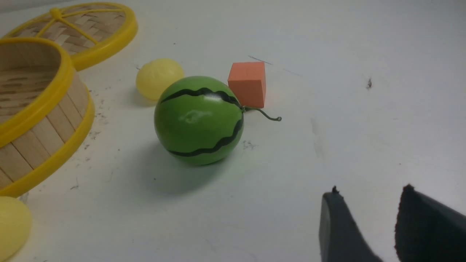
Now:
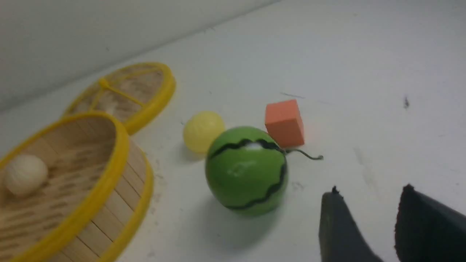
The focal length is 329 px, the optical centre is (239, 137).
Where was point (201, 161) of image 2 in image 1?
[152, 107]
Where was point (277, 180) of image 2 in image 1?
[230, 134]
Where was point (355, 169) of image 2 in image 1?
[308, 138]
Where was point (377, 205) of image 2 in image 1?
[324, 174]
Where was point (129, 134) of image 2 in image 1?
[76, 69]
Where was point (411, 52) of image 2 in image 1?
[381, 40]
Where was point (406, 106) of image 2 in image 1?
[368, 87]
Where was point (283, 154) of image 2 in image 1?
[241, 110]
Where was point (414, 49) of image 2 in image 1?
[384, 38]
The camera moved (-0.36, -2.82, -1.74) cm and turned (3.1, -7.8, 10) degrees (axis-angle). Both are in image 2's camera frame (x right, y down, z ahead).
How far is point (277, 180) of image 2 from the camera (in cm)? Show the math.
Same point in image 1: (230, 134)
Lens distortion: small
Corrected for the turn = (230, 134) rotated by (-3.1, 7.8, -10) degrees = (276, 149)
Disparity in y = 149 − 180 = -31 px
Pixels from centre = 149 − 137 = 12 px
Depth = (focal length × move down − pixels from centre × move ahead) ÷ disparity = (329 × (-2.82) − 12 × (-1.74)) ÷ (-31) = (-927.78 − (-20.88)) ÷ (-31) = -906.9 ÷ (-31) = 29.3 cm
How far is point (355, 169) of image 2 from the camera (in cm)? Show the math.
Same point in image 1: (308, 138)
Lens distortion: small
Corrected for the turn = (308, 138) rotated by (-3.1, 7.8, -10) degrees = (357, 140)
Disparity in y = 140 − 169 = -29 px
Pixels from centre = 140 − 137 = 3 px
Depth = (focal length × move down − pixels from centre × move ahead) ÷ disparity = (329 × (-2.82) − 3 × (-1.74)) ÷ (-29) = (-927.78 − (-5.22)) ÷ (-29) = -922.56 ÷ (-29) = 31.8 cm
